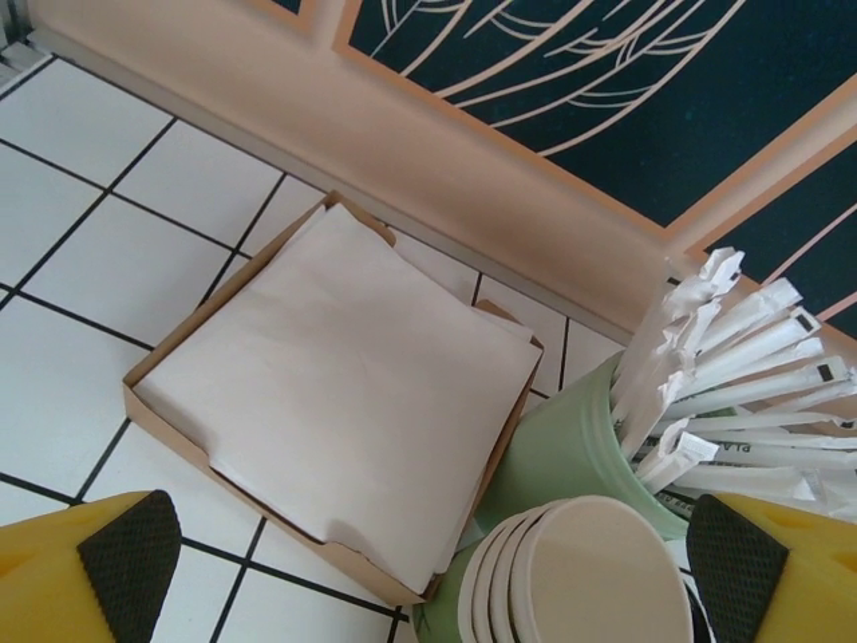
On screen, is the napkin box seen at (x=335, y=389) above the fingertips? Yes.
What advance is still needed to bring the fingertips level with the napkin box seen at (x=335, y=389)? About 0.218m.
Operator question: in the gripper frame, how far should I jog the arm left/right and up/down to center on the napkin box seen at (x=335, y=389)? 0.061m left and 0.117m down.
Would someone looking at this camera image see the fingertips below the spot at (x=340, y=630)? No.
